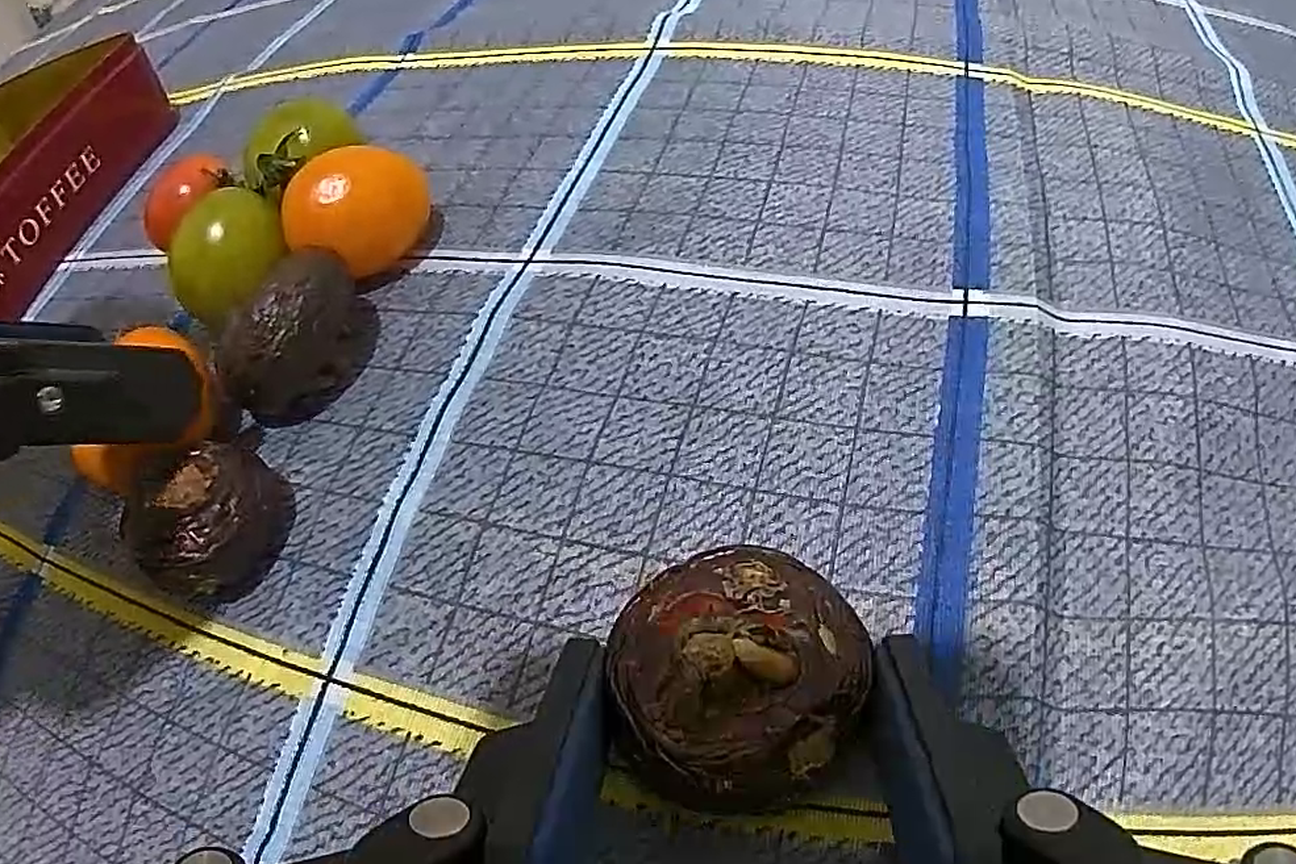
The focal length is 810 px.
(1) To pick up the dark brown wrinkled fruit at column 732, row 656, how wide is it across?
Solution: 3.6cm
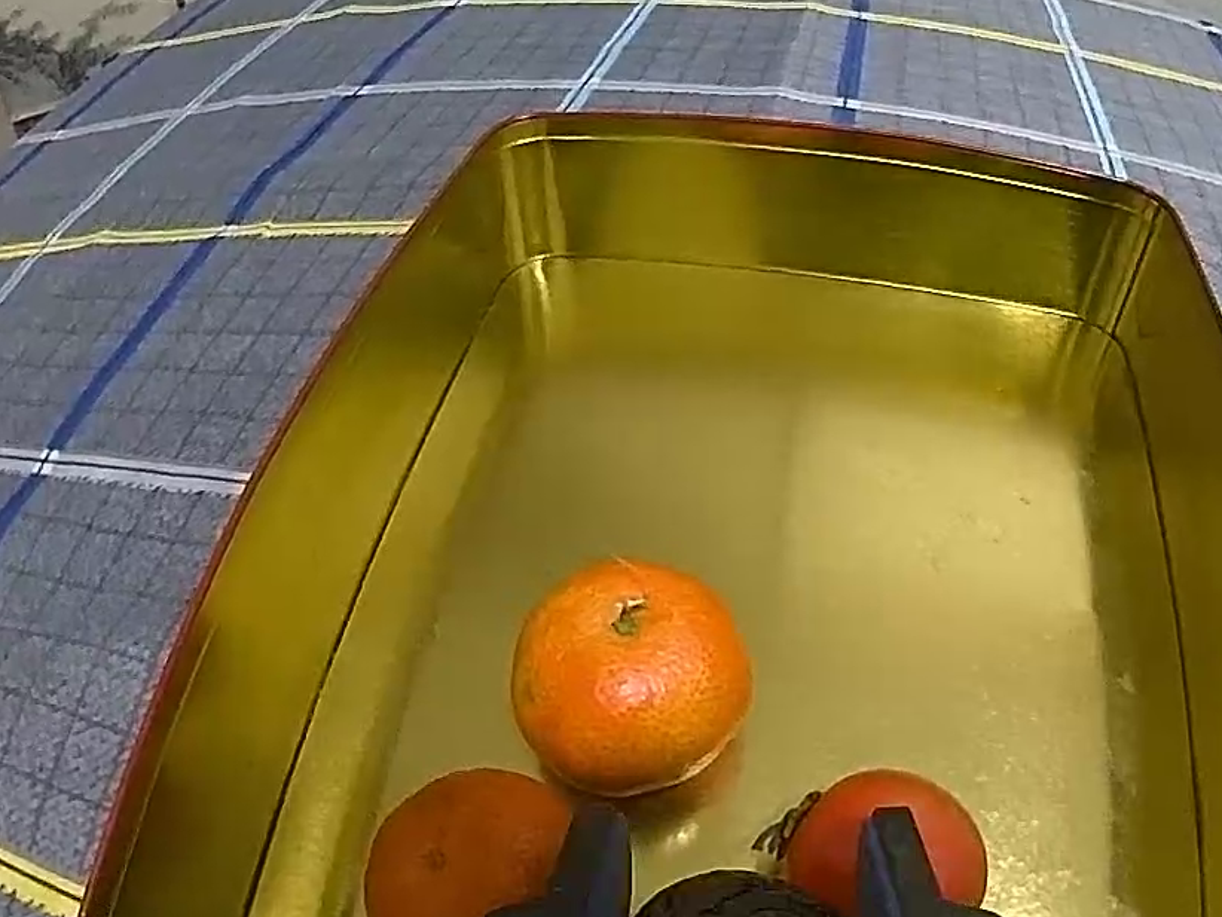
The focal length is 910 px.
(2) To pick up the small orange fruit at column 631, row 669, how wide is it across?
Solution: 3.9cm
